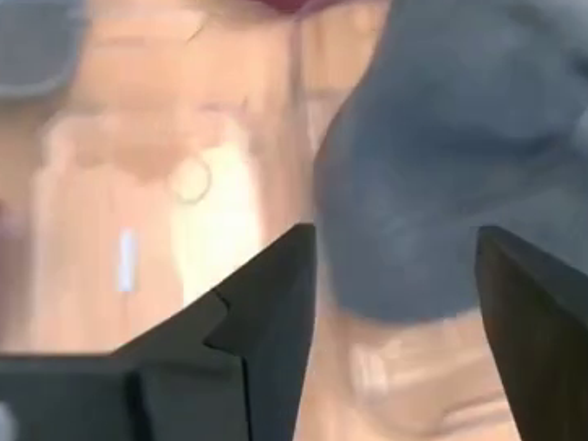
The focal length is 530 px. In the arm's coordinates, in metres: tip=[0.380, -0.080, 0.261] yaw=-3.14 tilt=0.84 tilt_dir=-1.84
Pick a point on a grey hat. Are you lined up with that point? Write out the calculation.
Grey hat: at (484, 153)
Where the gripper would land if it went straight down: (251, 366)
Gap right in the image ≈ 0.086 m
Gap up in the image ≈ 0.087 m
Image right, in the arm's axes = (cos(yaw), sin(yaw)) = (cos(-3.14), sin(-3.14)) = (-1.000, -0.002)
Image up, in the arm's axes = (-sin(yaw), cos(yaw)) = (0.002, -1.000)
Move = gap right * image right + gap up * image up = 0.086 * (-1.000, -0.002) + 0.087 * (0.002, -1.000) = (-0.086, -0.087) m
New position = tip + move = (0.380, -0.080) + (-0.086, -0.087) = (0.294, -0.167) m
Distance to move = sqrt((-0.086)^2 + (-0.087)^2) = 0.122 m
Lined up (within 0.02 m)? 0.122 >= 0.02, so no
